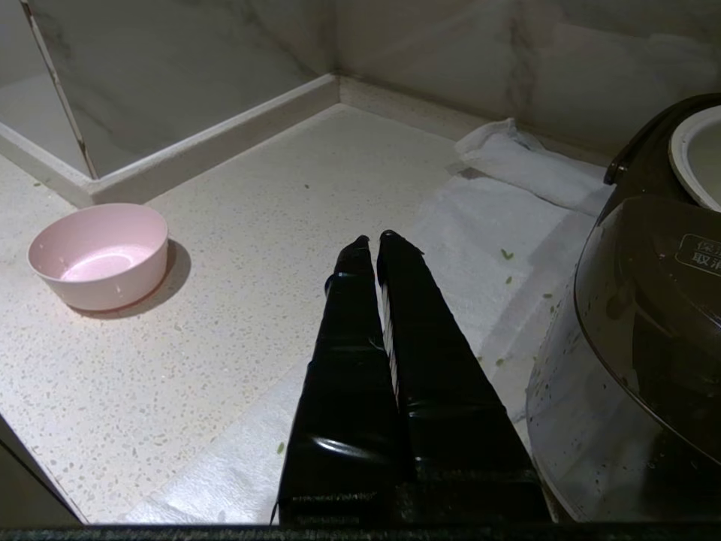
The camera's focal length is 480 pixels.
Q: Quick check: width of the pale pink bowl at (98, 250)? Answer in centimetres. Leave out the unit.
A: 11.9
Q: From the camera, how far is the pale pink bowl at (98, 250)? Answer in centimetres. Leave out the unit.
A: 48.5
